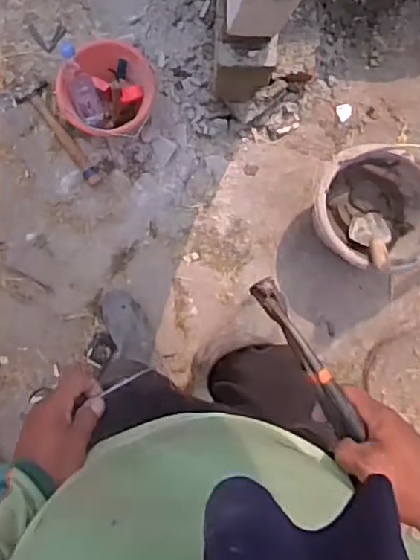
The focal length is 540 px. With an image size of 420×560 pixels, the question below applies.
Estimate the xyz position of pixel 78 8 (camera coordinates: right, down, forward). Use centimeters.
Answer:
(-35.5, -74.6, 133.3)

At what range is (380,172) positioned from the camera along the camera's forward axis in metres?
1.346

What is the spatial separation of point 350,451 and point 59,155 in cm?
105.1

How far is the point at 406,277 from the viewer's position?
145.3 centimetres

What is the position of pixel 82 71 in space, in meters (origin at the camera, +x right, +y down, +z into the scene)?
(-0.316, -0.521, 1.251)

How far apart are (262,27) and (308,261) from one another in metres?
0.663

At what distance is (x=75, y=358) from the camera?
4.556 ft

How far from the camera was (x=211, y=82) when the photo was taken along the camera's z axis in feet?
4.497

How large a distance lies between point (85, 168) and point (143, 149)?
0.162m

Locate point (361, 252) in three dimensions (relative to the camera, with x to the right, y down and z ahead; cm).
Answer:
(32.8, -8.2, 131.1)

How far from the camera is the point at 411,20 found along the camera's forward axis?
1425 millimetres

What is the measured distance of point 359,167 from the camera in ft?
4.595

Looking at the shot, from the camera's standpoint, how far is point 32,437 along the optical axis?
0.623 m

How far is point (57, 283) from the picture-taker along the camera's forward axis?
137.0 centimetres

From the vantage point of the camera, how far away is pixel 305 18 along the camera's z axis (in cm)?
130.2

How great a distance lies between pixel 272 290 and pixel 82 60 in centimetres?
94.3

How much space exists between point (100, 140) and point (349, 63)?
0.688 m

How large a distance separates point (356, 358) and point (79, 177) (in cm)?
80.4
